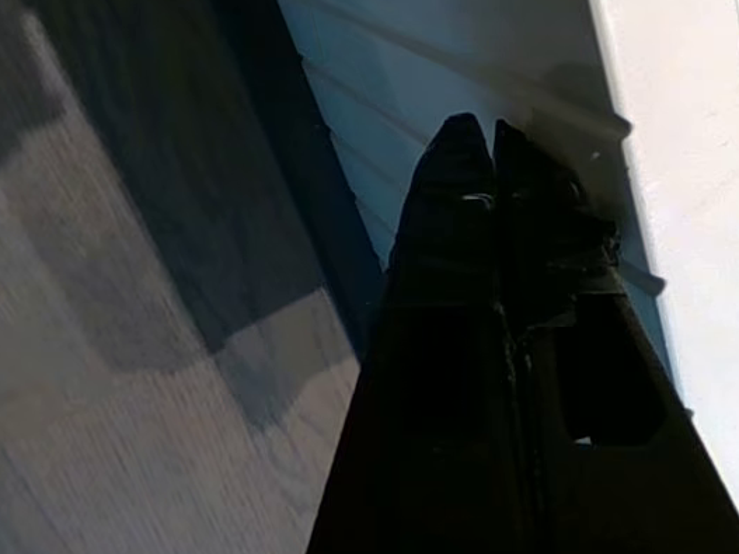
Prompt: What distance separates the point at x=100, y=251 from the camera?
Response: roughly 51.0 centimeters

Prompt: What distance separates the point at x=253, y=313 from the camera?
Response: roughly 56.2 centimeters

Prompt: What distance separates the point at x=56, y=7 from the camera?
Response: roughly 45.2 centimeters

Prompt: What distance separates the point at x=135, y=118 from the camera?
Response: roughly 48.9 centimeters

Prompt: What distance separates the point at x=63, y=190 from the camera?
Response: roughly 49.0 centimeters

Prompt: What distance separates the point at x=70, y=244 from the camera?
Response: roughly 50.3 centimeters

